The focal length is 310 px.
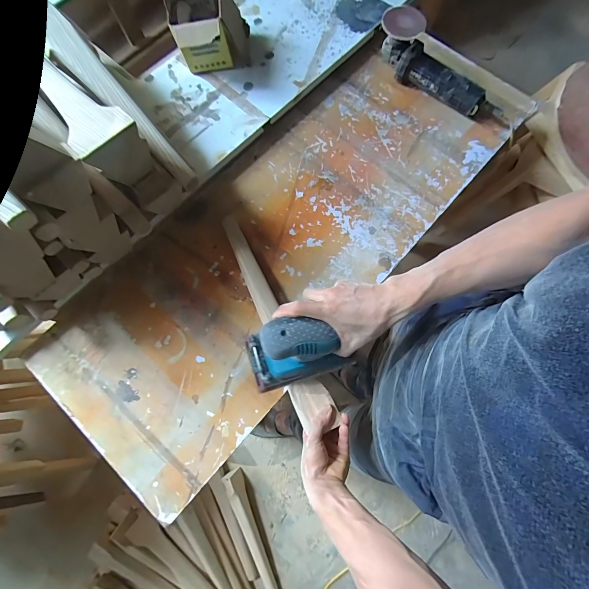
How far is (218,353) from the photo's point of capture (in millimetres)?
612

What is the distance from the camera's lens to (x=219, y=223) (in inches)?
26.90

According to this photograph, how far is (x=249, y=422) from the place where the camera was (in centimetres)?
57.8

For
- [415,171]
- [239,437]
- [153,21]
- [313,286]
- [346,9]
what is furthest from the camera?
[153,21]

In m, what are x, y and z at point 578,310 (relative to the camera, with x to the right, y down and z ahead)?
(0.180, 0.010, 0.196)

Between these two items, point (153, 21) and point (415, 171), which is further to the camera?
point (153, 21)

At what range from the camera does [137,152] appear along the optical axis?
0.491m

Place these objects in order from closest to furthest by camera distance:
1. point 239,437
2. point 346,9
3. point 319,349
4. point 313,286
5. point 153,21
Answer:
point 319,349
point 239,437
point 313,286
point 346,9
point 153,21

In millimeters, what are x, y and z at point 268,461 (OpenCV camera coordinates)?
(-104, 674, 1241)

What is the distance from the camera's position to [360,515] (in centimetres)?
40.9

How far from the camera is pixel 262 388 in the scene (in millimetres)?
505

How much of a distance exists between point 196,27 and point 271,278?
0.546 m

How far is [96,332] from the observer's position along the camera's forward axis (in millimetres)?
620

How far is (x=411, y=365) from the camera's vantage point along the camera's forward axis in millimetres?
452

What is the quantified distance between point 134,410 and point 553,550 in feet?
2.006

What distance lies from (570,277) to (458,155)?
0.603 metres

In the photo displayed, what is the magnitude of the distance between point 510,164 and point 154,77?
1085 mm

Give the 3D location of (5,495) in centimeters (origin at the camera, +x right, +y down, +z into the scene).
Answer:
(-95.2, 66.1, 101.5)

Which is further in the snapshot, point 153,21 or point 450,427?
point 153,21

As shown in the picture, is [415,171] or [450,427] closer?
[450,427]

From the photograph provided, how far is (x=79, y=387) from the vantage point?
0.593 meters

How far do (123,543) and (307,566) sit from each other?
66.6cm
